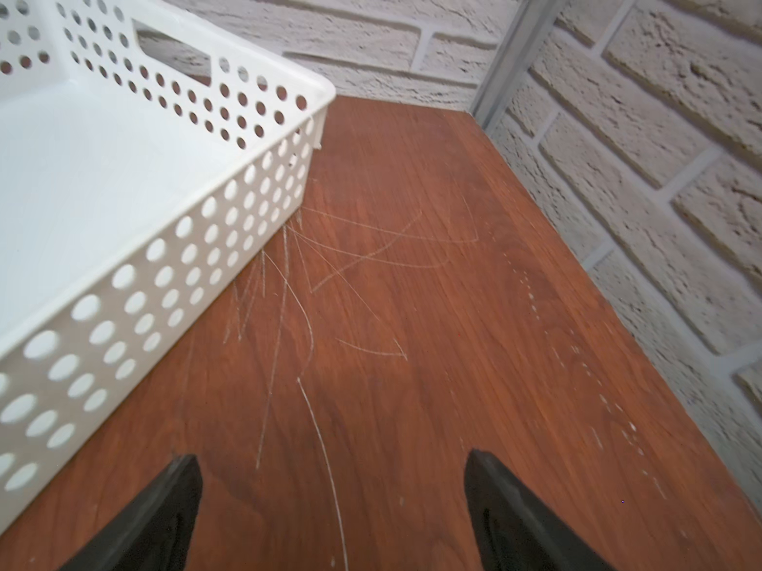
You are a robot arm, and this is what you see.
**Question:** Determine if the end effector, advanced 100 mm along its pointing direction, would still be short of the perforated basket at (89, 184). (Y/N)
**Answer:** Y.

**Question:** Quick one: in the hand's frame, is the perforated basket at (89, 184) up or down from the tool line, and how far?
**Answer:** Up by 48 mm.

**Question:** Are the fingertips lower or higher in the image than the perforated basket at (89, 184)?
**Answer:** Lower.

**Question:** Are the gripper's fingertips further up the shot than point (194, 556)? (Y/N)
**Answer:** Y.

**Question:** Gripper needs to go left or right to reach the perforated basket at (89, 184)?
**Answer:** Left.

